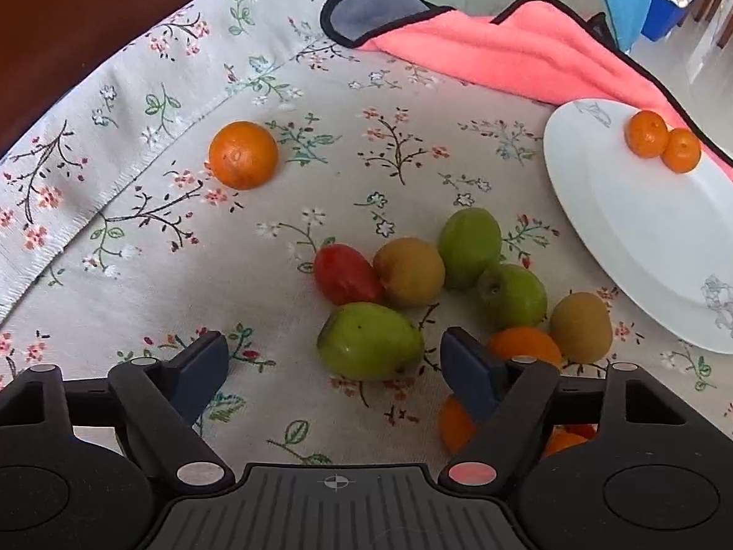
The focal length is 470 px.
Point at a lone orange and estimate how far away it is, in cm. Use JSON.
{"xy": [244, 155], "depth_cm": 19.9}
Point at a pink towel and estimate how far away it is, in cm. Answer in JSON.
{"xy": [511, 52], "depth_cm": 29.7}
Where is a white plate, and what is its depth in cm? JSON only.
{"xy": [667, 245], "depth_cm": 22.7}
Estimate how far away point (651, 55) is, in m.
1.279
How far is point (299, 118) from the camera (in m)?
0.252
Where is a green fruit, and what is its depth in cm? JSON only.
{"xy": [370, 341], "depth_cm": 15.0}
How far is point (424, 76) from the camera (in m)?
0.300
